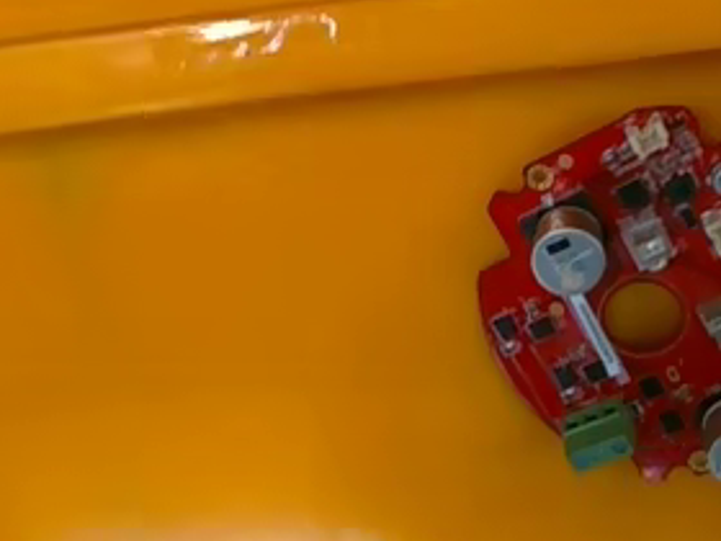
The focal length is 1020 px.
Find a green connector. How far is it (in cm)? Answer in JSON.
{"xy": [598, 436], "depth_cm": 23.8}
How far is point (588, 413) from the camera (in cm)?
24.7
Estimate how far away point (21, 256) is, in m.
0.25
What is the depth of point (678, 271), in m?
0.23
